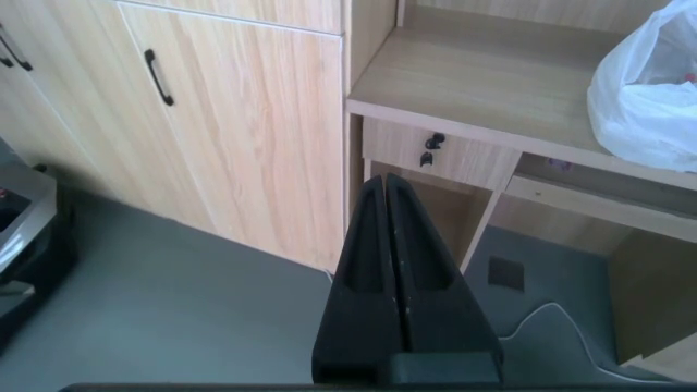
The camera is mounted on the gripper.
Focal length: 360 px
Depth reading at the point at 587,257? 1189 millimeters
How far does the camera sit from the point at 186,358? 949 millimeters
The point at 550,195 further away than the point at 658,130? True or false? True
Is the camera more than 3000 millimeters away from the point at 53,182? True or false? False
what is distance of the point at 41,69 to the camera 844 millimeters
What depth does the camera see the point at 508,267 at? 1163 millimeters
